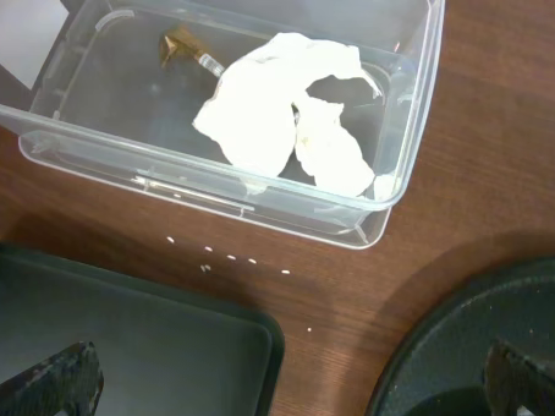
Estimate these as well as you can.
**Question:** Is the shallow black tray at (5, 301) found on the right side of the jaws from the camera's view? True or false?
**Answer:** false

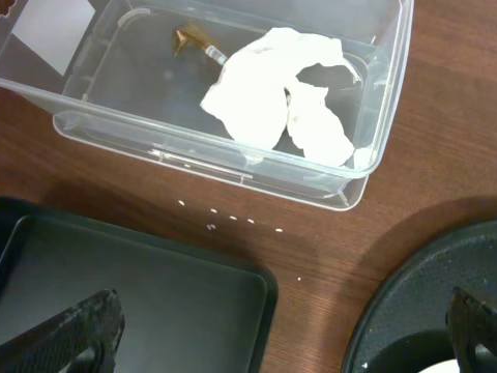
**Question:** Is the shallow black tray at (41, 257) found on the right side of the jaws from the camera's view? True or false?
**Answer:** false

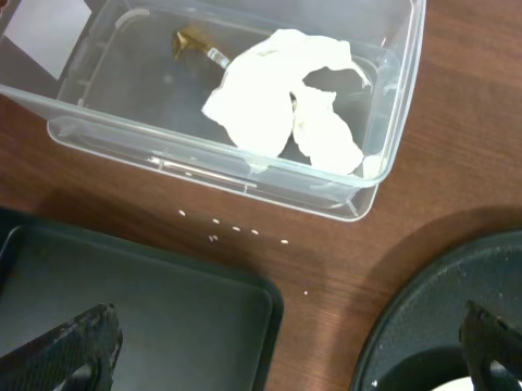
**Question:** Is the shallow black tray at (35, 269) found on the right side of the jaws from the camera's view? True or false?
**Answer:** false

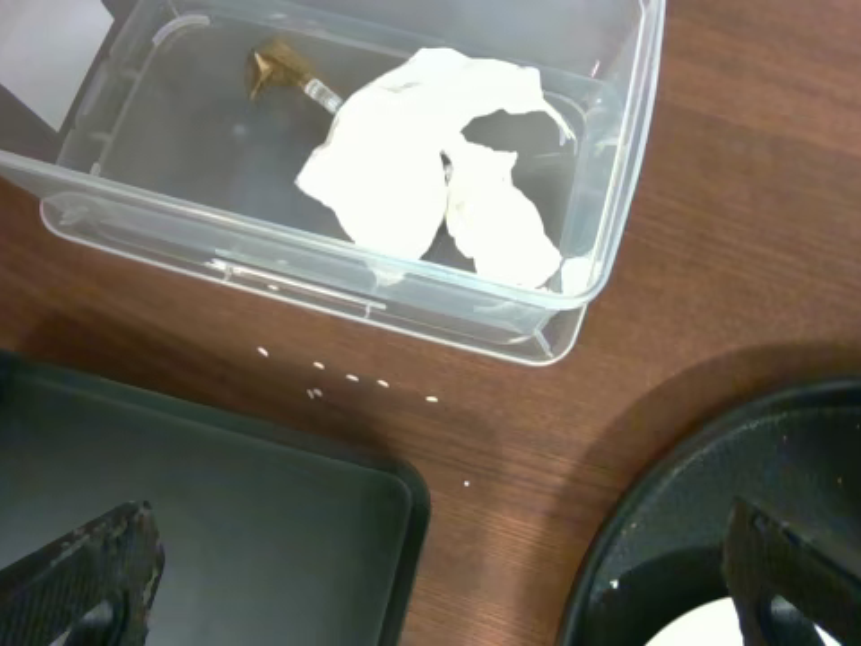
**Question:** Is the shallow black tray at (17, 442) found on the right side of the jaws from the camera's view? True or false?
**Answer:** false

